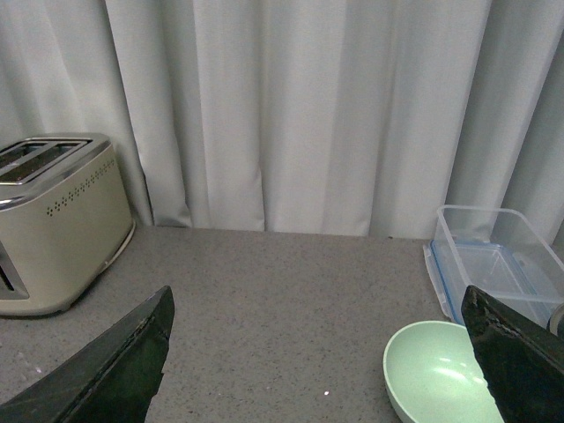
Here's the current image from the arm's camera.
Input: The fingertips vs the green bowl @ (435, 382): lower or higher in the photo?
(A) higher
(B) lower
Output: A
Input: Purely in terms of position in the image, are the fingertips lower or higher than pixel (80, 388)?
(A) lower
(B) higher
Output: B
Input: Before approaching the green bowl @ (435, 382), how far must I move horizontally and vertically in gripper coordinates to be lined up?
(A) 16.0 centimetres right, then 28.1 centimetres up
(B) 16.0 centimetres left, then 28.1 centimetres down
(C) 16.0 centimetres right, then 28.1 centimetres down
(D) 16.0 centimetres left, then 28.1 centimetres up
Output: C
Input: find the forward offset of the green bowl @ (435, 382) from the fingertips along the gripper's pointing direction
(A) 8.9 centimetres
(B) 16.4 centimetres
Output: B
